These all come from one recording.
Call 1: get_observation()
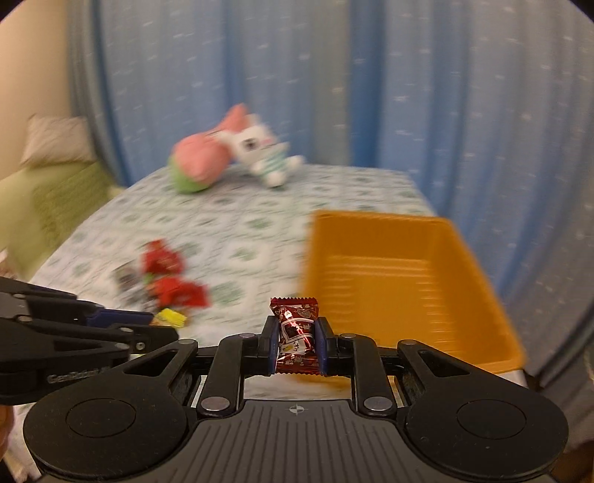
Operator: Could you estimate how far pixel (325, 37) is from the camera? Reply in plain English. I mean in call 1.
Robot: 56.7 cm from the camera.
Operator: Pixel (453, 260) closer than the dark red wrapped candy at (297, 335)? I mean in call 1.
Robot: No.
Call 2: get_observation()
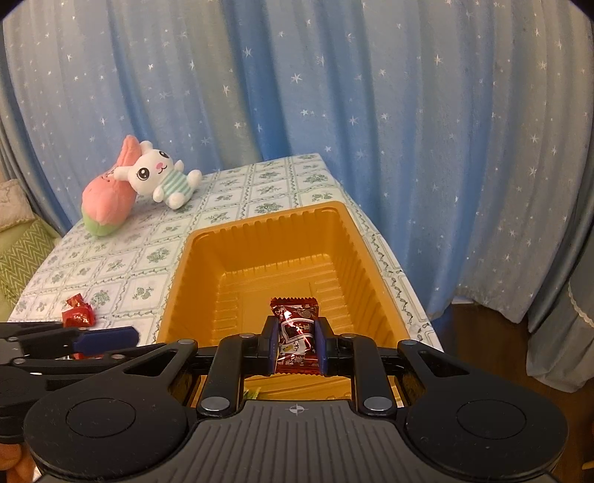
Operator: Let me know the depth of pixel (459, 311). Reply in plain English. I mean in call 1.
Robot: 29.0 cm from the camera.
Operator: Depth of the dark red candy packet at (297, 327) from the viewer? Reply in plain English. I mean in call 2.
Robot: Its depth is about 13.0 cm.
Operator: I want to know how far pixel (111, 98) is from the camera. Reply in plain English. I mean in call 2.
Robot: Roughly 69.9 cm from the viewpoint.
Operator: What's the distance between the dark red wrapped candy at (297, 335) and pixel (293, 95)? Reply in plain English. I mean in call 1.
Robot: About 84.6 cm apart.
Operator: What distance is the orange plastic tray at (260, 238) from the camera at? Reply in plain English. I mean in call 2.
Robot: Close to 36.5 cm.
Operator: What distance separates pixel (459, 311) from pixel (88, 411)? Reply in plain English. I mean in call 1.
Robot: Roughly 34.8 cm in a straight line.
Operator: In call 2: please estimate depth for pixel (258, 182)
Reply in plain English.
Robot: That's 61.1 cm.
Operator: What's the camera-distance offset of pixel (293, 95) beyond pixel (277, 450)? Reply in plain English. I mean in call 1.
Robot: Roughly 72.8 cm.
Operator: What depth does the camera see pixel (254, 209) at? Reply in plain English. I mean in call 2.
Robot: Close to 50.8 cm.
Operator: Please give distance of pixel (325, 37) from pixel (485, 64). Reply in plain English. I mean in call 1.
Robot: approx 45.2 cm
